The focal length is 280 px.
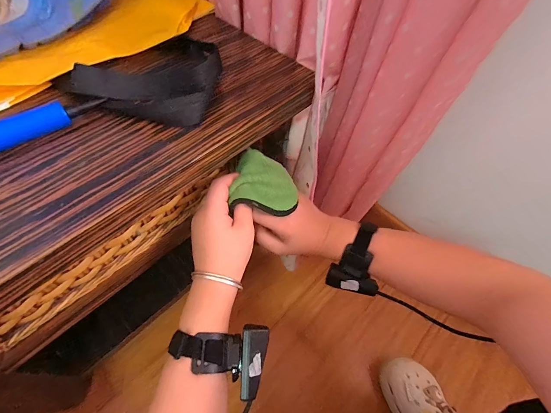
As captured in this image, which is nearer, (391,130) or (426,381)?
(391,130)

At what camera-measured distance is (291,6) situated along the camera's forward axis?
34.3 centimetres

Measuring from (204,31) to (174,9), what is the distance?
46mm

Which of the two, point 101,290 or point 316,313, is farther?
point 316,313

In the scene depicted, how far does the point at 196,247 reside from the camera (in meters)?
0.324

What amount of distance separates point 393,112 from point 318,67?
0.479ft

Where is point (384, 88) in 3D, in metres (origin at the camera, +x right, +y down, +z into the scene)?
(0.134, -0.146, 0.357)

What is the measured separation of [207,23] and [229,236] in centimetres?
32.7

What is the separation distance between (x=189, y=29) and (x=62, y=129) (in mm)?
220

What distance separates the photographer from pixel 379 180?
493 mm

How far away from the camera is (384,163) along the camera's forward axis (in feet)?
1.506

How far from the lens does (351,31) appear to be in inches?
13.67

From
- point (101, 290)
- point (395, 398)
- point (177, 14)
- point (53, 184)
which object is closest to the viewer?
point (53, 184)

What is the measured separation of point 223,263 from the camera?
305 mm

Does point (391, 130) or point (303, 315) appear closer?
point (391, 130)

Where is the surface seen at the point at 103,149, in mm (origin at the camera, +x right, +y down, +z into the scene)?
(-167, -55, 265)

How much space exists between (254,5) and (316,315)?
58.4 centimetres

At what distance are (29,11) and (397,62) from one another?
40.3 centimetres

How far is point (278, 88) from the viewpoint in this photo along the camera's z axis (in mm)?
352

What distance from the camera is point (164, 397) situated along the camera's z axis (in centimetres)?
24.2

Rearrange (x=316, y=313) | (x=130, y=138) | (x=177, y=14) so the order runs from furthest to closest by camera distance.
1. (x=316, y=313)
2. (x=177, y=14)
3. (x=130, y=138)

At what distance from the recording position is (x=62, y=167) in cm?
24.9

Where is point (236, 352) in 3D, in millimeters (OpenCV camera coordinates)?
(-42, 154, 295)
